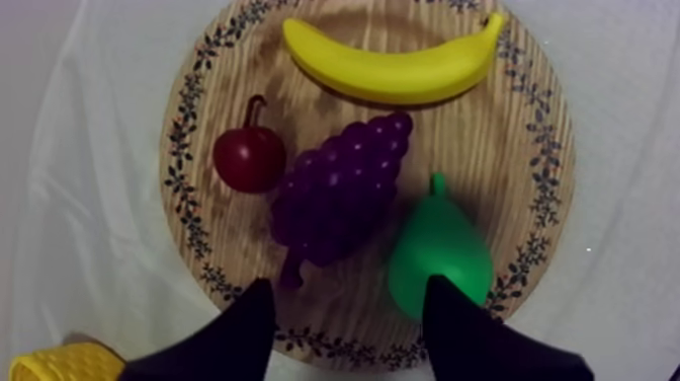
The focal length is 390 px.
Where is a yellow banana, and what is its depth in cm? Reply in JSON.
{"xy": [390, 67], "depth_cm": 25.1}
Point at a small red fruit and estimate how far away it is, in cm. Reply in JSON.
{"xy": [249, 158], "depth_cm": 26.2}
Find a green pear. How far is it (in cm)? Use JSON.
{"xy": [440, 253], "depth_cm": 23.1}
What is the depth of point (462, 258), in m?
0.228
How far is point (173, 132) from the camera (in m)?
0.315
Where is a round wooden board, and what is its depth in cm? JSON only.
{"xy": [510, 132], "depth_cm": 25.8}
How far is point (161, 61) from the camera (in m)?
0.326
